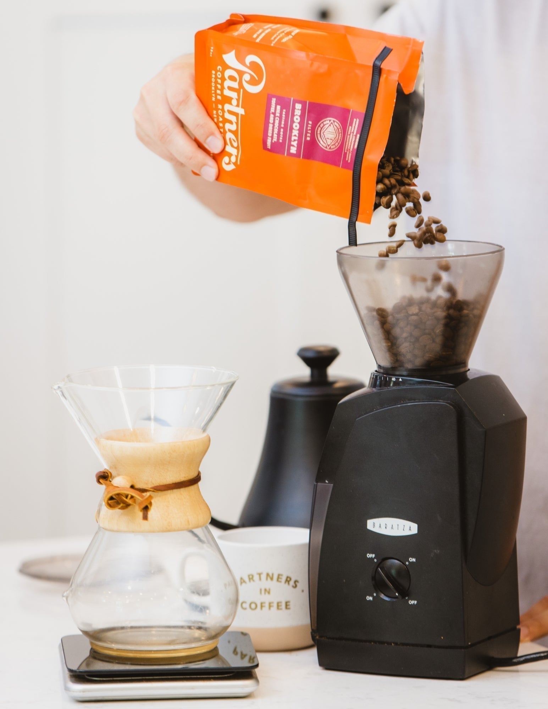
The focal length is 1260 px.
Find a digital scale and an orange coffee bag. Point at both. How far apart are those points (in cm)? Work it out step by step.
Digital scale: pixel (160, 676), depth ~ 90.4 cm
Orange coffee bag: pixel (308, 106), depth ~ 103.4 cm
Offset in the image plane ~ 45.0 cm
Depth offset = 103.4 - 90.4 = 13.0 cm
Distance = sqrt(offset in the image plane**2 + depth offset**2) = sqrt(45.0**2 + 13.0**2) = 46.8 cm
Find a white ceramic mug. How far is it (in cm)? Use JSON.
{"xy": [271, 585], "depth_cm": 99.4}
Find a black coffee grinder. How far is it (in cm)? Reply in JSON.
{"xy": [419, 478], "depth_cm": 95.0}
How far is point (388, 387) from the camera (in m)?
0.970
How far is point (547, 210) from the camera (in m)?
1.357
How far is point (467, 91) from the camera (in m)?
1.438
